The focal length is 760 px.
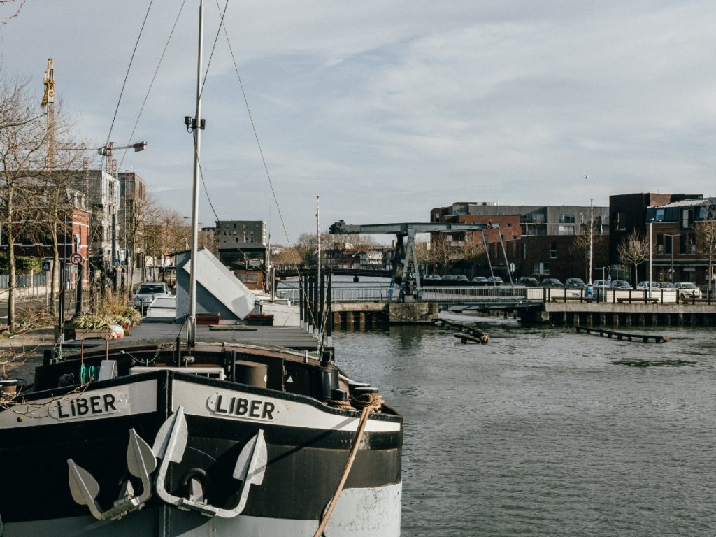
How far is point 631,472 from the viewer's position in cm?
1775

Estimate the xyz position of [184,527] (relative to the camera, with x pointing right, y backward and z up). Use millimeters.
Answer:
(-2040, -8914, -3042)

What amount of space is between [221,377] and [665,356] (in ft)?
113

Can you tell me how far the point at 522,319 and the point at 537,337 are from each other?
458 inches

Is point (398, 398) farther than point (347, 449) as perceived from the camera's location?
Yes

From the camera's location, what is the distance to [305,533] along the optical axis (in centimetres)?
948

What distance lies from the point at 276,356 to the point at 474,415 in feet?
45.7

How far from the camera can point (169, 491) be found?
877 centimetres

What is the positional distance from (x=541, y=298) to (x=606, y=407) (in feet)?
120

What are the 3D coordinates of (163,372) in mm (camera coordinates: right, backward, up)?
(-2210, -8648, -1183)

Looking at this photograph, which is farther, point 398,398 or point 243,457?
point 398,398

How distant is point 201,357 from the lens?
35.2 ft

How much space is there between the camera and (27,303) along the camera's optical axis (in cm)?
3916

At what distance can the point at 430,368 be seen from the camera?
34562mm

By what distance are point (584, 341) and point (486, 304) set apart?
11706mm

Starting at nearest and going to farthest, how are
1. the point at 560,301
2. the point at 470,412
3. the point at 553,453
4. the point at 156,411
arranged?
the point at 156,411 < the point at 553,453 < the point at 470,412 < the point at 560,301

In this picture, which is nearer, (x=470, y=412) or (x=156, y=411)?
(x=156, y=411)

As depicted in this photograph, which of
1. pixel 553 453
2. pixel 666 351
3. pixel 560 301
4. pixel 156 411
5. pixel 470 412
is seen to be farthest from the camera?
pixel 560 301

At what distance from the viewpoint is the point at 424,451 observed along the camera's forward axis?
63.6 ft

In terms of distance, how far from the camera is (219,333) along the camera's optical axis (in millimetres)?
16656

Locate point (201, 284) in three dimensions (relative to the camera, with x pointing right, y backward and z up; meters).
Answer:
(-4.37, -21.12, -0.44)

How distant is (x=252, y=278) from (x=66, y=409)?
3588 centimetres

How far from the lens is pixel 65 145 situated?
33875 mm
